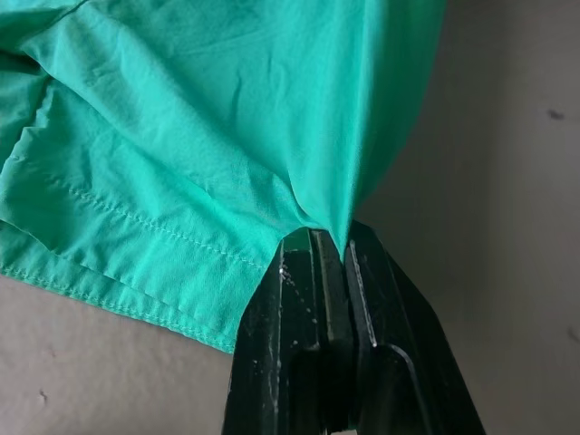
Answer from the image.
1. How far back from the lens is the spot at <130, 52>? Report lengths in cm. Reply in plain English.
About 12.3 cm.
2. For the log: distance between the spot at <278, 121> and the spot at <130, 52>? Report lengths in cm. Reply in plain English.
Around 6.0 cm, point to point.
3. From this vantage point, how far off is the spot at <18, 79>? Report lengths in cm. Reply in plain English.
Roughly 12.6 cm.
